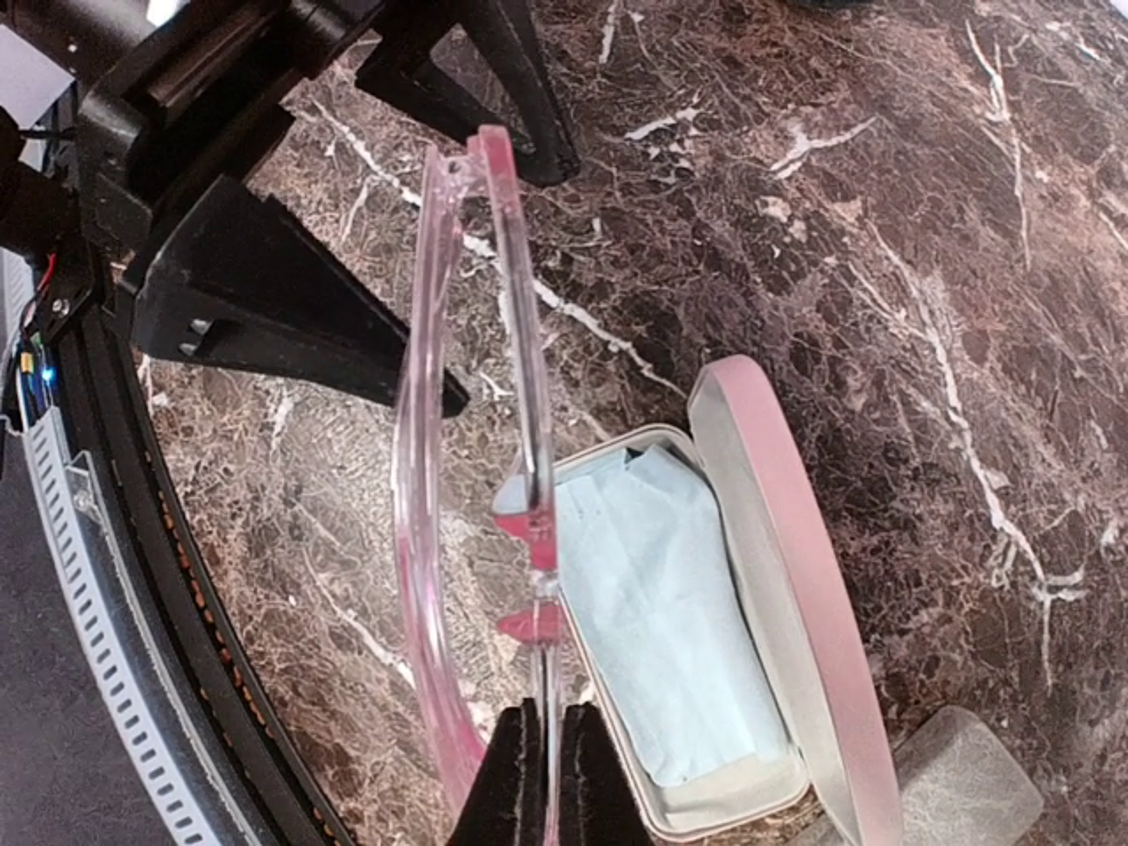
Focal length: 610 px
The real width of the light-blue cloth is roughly 60 mm.
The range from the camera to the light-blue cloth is 227 mm.
